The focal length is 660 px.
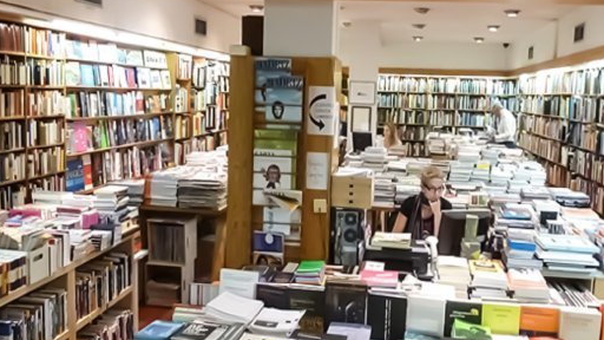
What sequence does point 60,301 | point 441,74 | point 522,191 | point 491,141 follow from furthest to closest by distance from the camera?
point 441,74
point 491,141
point 522,191
point 60,301

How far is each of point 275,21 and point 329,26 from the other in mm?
357

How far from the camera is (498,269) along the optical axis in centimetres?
341

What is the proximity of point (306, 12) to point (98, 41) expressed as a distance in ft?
14.5

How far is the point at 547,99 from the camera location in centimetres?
1108

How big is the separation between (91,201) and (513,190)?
3935 mm

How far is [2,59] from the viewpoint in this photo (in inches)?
241

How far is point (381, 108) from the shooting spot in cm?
1443

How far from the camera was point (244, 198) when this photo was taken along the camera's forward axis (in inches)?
173

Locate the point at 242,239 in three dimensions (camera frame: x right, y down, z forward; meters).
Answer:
(-0.40, 0.46, 4.42)

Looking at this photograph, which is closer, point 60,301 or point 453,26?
point 60,301

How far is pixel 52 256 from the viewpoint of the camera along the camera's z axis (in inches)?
140

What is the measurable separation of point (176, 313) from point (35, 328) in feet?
3.12

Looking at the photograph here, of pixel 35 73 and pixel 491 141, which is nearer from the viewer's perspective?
pixel 35 73

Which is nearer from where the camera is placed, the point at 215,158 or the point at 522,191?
the point at 522,191

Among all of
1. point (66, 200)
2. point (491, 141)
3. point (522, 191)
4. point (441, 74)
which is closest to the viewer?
point (66, 200)

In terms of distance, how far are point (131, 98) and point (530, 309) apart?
265 inches

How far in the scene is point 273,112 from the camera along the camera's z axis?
4.27m

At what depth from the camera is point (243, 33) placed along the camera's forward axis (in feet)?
14.9

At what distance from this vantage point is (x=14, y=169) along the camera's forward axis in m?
6.33

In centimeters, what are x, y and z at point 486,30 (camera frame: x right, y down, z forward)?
(333, -252, 1189)

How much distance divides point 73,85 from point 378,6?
3999mm

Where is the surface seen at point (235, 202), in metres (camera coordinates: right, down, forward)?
(-0.44, 0.22, 4.40)
